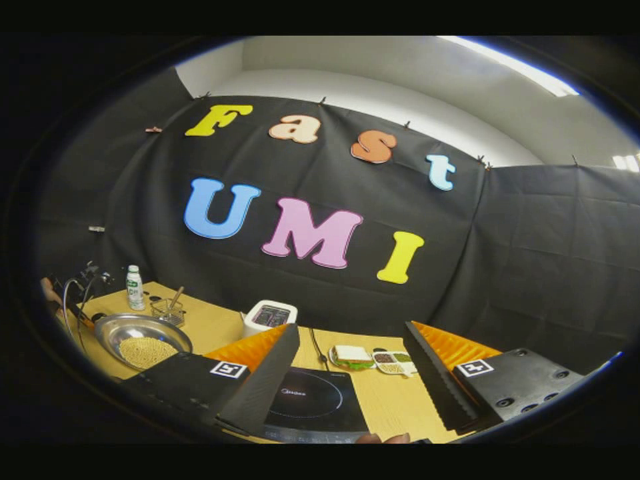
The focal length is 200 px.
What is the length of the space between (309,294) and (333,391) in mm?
532

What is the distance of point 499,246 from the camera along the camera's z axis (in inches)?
28.85

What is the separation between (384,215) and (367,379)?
0.753 meters

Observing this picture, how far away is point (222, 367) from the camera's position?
2.54 inches

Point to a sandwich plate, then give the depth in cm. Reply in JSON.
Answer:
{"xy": [350, 357], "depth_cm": 53.0}

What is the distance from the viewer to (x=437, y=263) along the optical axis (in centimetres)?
90.5

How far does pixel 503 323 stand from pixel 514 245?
466mm

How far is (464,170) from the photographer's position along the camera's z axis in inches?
35.58

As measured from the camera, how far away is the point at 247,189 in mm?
848

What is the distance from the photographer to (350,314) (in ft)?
2.900

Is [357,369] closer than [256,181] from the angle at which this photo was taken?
Yes

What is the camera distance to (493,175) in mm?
831

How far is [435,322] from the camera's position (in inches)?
35.02

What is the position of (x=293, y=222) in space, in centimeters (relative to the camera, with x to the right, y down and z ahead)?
(-11.2, -8.5, 84.8)

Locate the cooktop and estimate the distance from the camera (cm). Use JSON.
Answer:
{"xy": [313, 400], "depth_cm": 30.9}

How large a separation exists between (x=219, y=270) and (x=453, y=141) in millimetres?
1576

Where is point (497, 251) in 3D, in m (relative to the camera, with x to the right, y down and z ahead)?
(0.919, 0.045, 0.738)

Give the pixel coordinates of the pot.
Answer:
(118, 327)

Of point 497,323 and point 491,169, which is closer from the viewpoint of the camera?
point 497,323

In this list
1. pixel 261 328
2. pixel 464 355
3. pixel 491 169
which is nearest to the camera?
pixel 464 355
